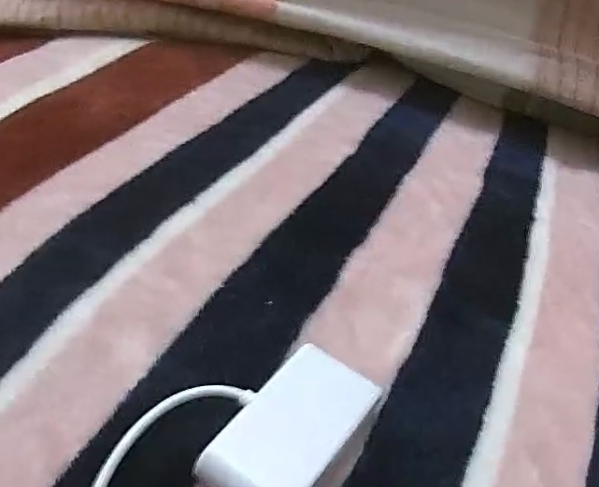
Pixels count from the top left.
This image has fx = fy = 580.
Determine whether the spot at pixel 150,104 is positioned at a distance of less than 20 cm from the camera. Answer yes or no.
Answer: No
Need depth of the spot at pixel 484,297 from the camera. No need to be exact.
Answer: About 22 cm
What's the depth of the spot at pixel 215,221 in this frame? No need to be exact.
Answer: About 23 cm
